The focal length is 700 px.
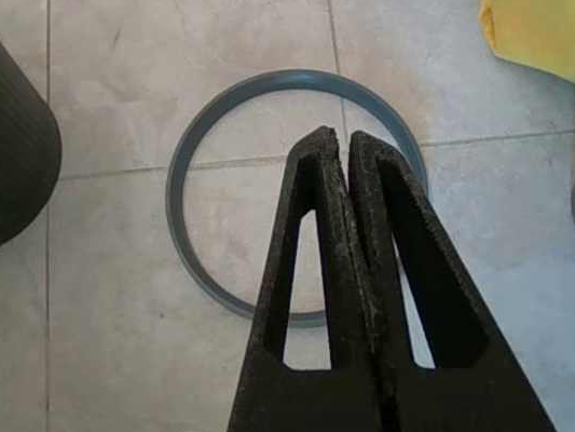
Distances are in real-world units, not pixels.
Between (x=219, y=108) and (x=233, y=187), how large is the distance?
82 millimetres

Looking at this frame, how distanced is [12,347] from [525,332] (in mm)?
479

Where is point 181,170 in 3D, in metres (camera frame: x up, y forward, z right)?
(0.045, 0.686, -0.105)

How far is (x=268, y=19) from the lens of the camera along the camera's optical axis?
0.722 meters

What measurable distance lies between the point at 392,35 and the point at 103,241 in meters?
0.360

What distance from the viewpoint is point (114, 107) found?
0.707 meters

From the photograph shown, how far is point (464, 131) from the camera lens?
69.1cm

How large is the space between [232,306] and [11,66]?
285 mm

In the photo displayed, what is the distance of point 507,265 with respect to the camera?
2.167 feet

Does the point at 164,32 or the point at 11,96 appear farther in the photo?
the point at 164,32

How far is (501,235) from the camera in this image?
2.186ft

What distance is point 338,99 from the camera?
0.701 meters

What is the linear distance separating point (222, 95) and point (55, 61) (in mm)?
183

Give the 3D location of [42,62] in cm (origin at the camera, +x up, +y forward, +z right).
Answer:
(16.1, 72.0, -25.7)

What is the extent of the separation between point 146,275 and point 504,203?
352 mm

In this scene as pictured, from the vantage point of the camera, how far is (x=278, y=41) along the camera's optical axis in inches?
28.22

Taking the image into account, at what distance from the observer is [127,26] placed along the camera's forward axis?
724 millimetres

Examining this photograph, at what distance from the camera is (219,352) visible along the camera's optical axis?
651mm

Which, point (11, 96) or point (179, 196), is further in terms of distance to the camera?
point (179, 196)

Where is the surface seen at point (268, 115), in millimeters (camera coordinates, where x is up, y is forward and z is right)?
(102, 699, -20)

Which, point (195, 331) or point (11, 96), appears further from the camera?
point (195, 331)
